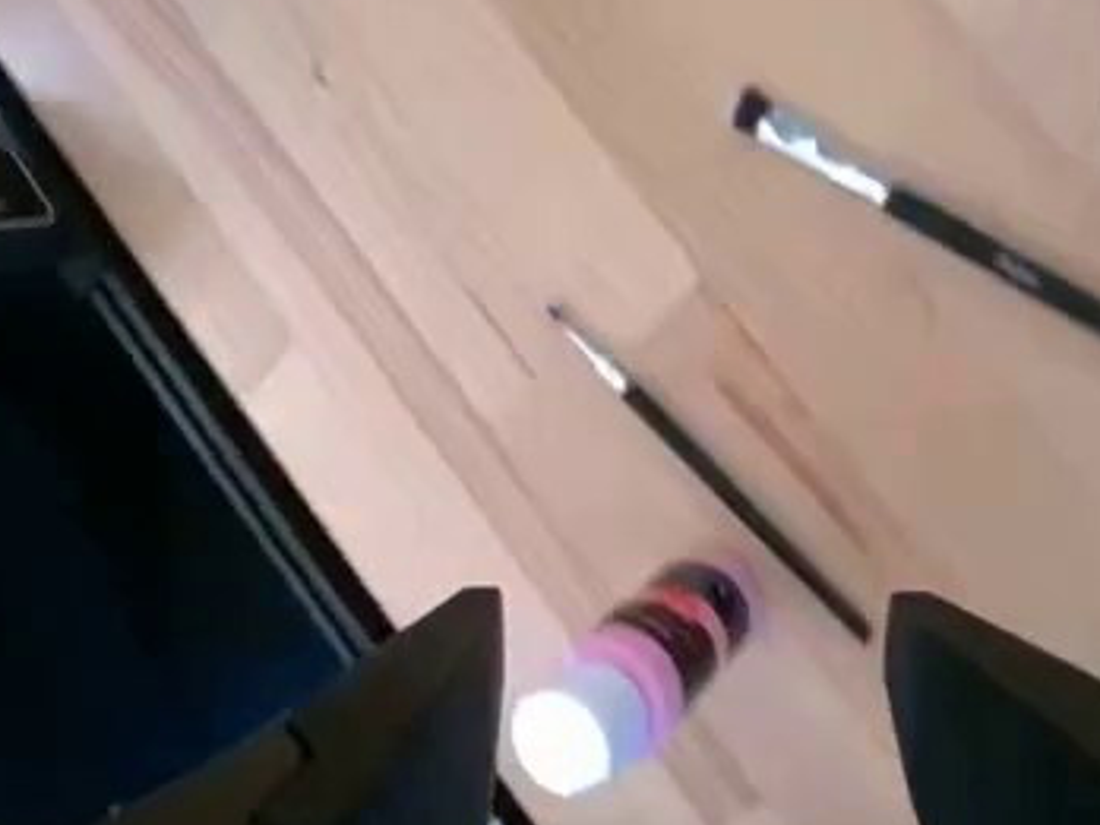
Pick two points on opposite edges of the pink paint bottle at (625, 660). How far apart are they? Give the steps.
True size ~ 3.0 cm
Edges: (596, 630), (679, 717)
Size in the image = sqrt((679 - 596)**2 + (717 - 630)**2) = 120 px
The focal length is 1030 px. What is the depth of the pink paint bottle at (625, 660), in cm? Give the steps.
Depth = focal length * true size / size in the image = 1030 * 3.0 / 120 = 25.8 cm
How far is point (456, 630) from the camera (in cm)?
9.2
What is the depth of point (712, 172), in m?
0.295
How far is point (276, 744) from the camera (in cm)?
7.0
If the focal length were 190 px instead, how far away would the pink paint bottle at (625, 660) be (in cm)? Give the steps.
Depth = focal length * true size / size in the image = 190 * 3.0 / 120 = 4.8 cm
